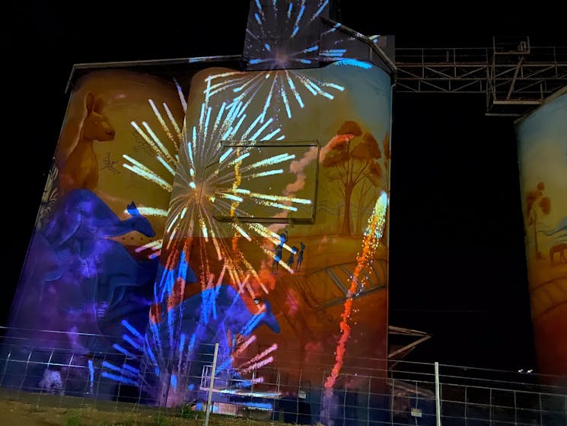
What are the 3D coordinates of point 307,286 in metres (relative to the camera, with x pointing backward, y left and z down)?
(-12.31, -0.62, 1.88)

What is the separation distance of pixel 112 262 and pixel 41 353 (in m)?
3.13

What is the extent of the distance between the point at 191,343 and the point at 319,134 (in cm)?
662

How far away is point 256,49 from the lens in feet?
49.2

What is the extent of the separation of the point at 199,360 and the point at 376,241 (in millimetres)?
5481

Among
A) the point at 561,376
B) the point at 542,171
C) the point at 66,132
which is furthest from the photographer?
the point at 66,132

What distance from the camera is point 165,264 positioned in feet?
44.5

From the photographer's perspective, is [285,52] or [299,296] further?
[285,52]

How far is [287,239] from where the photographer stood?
1282 centimetres

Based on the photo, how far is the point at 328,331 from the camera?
11844mm

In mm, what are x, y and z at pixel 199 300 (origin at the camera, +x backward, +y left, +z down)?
(-12805, 2219, 2320)

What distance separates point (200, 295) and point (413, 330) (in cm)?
697

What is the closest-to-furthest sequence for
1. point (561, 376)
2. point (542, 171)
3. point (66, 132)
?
point (561, 376)
point (542, 171)
point (66, 132)

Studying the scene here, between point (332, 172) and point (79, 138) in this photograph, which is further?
point (79, 138)

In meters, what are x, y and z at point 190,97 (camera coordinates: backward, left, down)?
(-15.56, 2.99, -3.73)

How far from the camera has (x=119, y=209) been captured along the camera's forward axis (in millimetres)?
15320

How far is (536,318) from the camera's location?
521 inches

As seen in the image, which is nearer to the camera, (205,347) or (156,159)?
(205,347)

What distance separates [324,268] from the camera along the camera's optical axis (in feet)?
40.7

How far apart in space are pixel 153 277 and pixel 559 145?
41.1ft

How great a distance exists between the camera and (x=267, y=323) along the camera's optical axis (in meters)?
12.2

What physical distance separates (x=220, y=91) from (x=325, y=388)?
9188 mm

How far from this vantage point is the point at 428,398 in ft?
24.4
